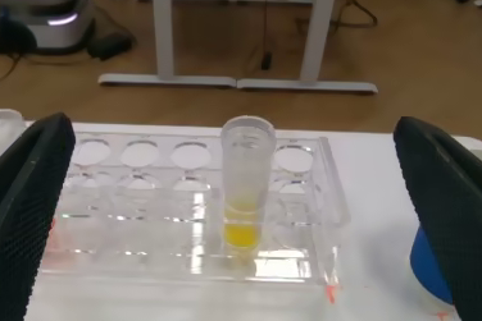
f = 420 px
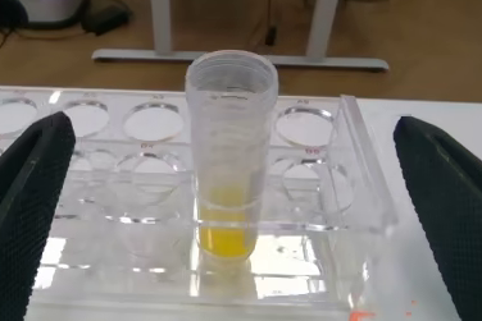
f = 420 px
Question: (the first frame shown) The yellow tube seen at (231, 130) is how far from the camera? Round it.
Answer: Roughly 9 inches.

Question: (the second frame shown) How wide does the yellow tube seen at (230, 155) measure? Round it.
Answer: Maybe 1 inch.

